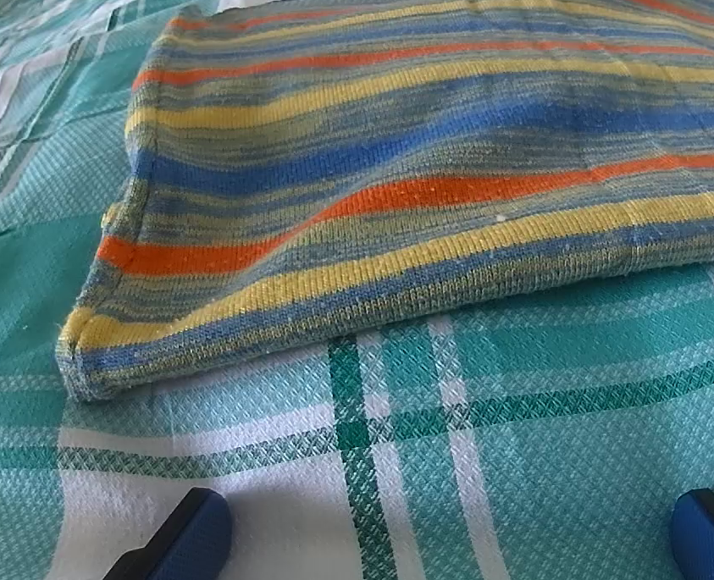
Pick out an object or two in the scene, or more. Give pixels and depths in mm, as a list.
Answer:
- sweater (517, 141): 137 mm
- bed (542, 428): 97 mm

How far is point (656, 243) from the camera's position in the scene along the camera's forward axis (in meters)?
0.11

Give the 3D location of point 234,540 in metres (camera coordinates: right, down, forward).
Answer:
(-0.026, 0.049, 0.095)

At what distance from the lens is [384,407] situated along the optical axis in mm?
104

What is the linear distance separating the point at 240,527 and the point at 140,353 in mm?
46

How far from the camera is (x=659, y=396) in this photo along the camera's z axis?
9.6 cm

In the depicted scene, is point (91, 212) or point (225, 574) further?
point (91, 212)

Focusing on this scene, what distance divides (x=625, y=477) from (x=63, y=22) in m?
0.58

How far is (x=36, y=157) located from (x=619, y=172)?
234 millimetres

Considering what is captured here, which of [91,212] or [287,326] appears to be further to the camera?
[91,212]

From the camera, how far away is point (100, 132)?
0.20 metres

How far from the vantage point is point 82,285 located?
143 millimetres

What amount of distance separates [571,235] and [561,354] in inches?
1.12

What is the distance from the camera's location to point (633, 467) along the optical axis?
0.09m

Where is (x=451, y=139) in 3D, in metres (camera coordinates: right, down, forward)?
(0.025, -0.042, 0.139)

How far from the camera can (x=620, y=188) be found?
122mm

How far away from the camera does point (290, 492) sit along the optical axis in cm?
9.8

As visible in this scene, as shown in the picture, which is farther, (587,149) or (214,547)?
(587,149)
